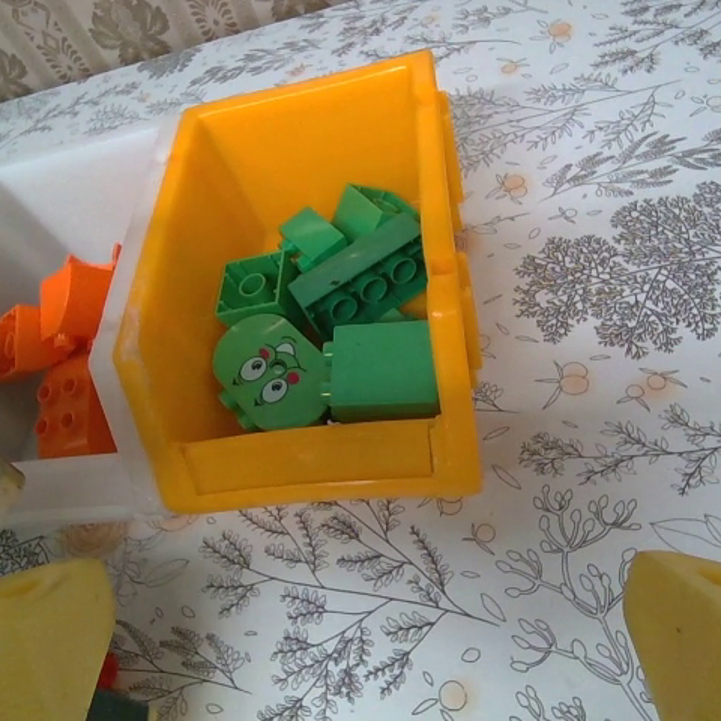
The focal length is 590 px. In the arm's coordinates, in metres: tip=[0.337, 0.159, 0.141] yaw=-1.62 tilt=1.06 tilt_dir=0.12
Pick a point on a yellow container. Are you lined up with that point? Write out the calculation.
Yellow container: pixel (314, 458)
Spot straight below the gripper: (480, 672)
Offset right in the picture ≈ -0.043 m
Offset up in the picture ≈ 0.065 m
Picture right, in the arm's axes = (cos(yaw), sin(yaw)) = (cos(-1.62), sin(-1.62)) = (-0.049, -0.999)
Picture up, in the arm's axes = (-sin(yaw), cos(yaw)) = (0.999, -0.049)
Move = offset right * picture right + offset up * picture up = -0.043 * (-0.049, -0.999) + 0.065 * (0.999, -0.049) = (0.067, 0.040) m
Target = tip + move = (0.337, 0.159) + (0.067, 0.040) = (0.404, 0.199) m
Distance to move = sqrt(0.067^2 + 0.040^2) = 0.078 m
Lined up (within 0.02 m)? 0.078 >= 0.02, so no
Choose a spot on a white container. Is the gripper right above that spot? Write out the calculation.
White container: pixel (59, 181)
Spot straight below the gripper: (480, 672)
Offset right in the picture ≈ -0.175 m
Offset up in the picture ≈ 0.225 m
Picture right, in the arm's axes = (cos(yaw), sin(yaw)) = (cos(-1.62), sin(-1.62)) = (-0.049, -0.999)
Picture up, in the arm's axes = (-sin(yaw), cos(yaw)) = (0.999, -0.049)
Move = offset right * picture right + offset up * picture up = -0.175 * (-0.049, -0.999) + 0.225 * (0.999, -0.049) = (0.233, 0.164) m
Target = tip + move = (0.337, 0.159) + (0.233, 0.164) = (0.570, 0.323) m
Distance to move = sqrt(0.233^2 + 0.164^2) = 0.285 m
Lined up (within 0.02 m)? 0.285 >= 0.02, so no
